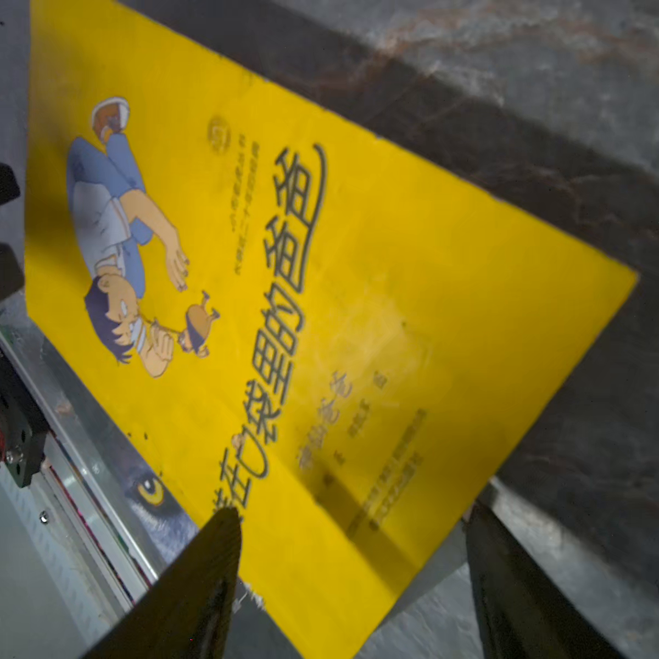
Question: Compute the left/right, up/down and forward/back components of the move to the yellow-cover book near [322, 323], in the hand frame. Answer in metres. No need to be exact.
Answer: 0.01 metres left, 0.04 metres up, 0.03 metres forward

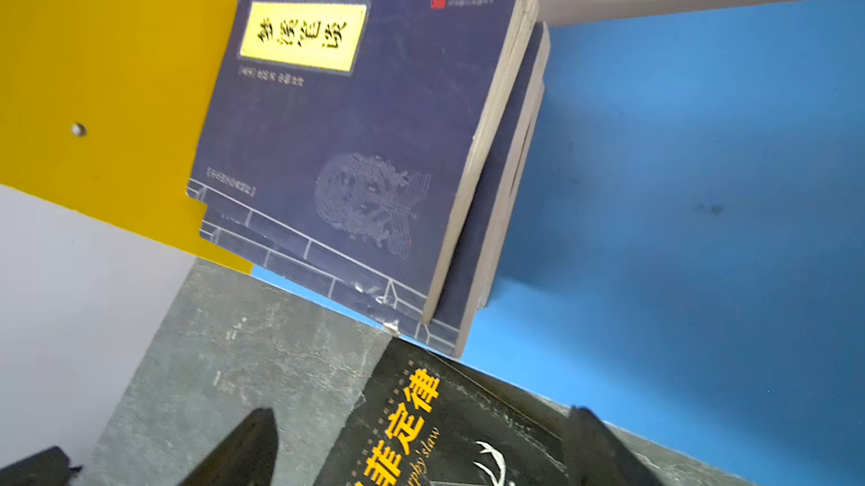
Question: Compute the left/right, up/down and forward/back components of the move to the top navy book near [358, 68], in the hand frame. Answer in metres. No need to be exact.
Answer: 0.03 metres left, 0.06 metres up, 0.14 metres forward

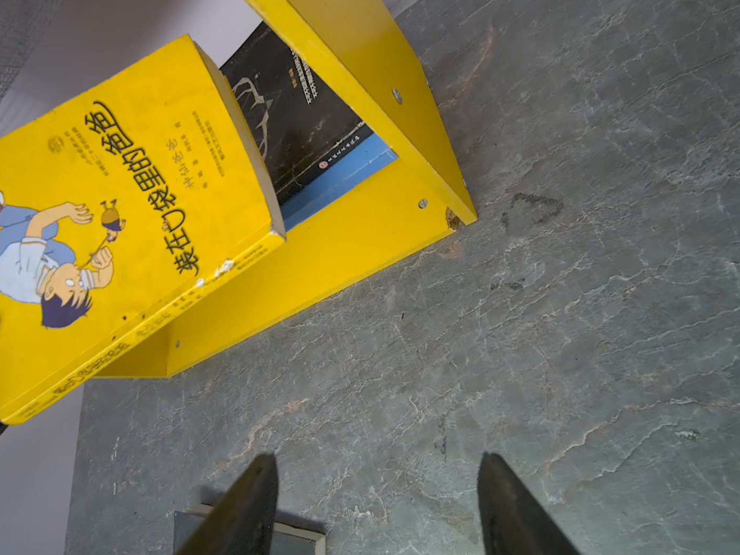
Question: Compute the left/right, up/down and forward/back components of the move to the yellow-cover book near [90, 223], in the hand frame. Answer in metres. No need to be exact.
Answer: 0.17 metres left, 0.01 metres up, 0.15 metres forward

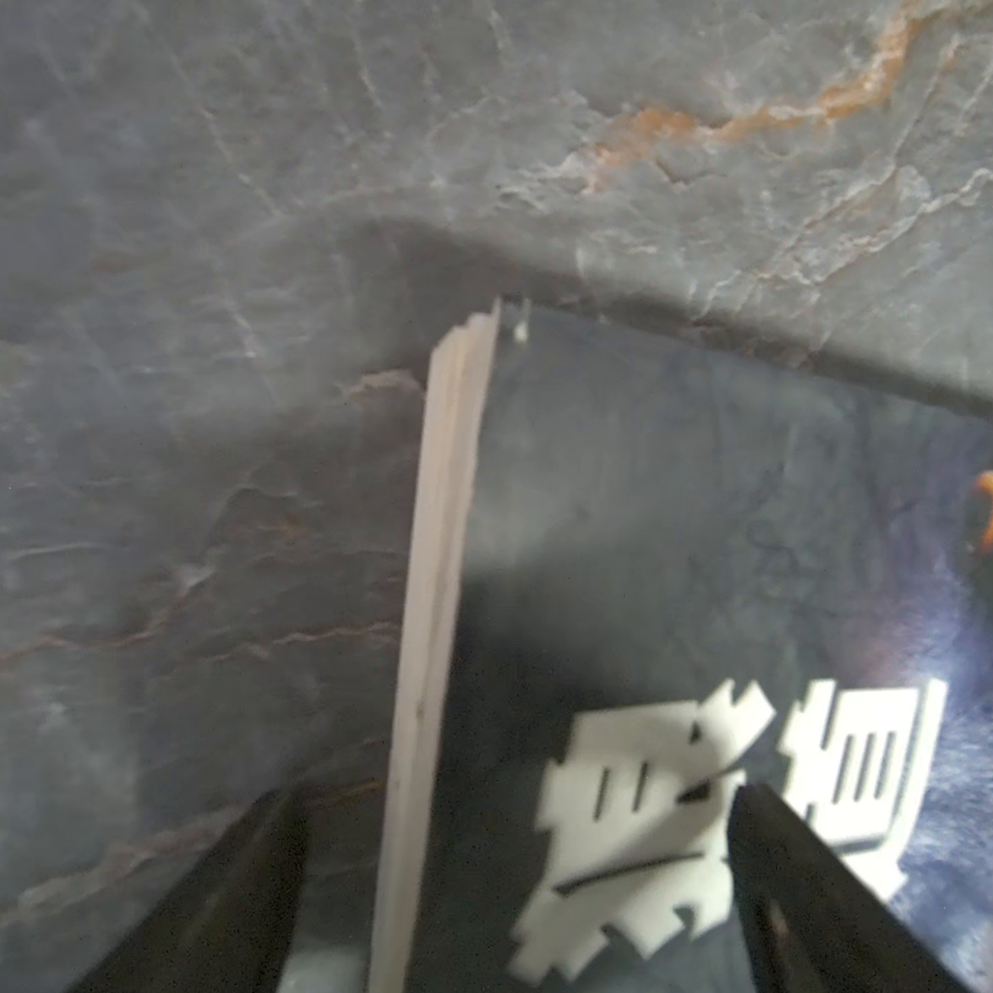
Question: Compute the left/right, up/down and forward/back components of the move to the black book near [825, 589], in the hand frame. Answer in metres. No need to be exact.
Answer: 0.06 metres right, 0.03 metres up, 0.02 metres forward

